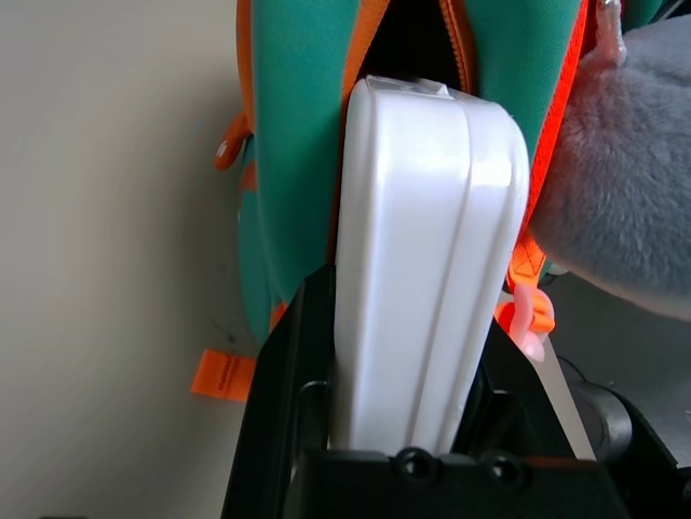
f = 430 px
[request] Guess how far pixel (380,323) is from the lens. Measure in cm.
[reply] 7.9
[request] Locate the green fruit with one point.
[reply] Can't see any green fruit
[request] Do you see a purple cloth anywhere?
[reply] No
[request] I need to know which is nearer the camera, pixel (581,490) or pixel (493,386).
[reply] pixel (581,490)
